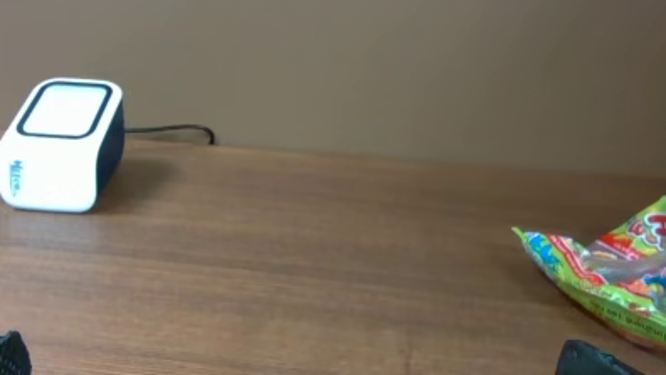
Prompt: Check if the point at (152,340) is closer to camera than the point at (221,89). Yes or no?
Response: yes

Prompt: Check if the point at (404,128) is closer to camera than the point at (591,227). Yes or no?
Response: no

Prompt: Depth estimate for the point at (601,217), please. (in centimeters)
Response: 56.4 cm or so.

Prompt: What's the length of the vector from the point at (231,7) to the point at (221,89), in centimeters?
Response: That's roughly 9.2 cm.

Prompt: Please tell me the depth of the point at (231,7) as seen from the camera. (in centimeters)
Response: Somewhere near 56.3 cm.

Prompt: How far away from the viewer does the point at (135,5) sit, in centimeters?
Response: 56.0 cm from the camera.

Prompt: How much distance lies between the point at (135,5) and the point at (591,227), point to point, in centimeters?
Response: 51.4 cm

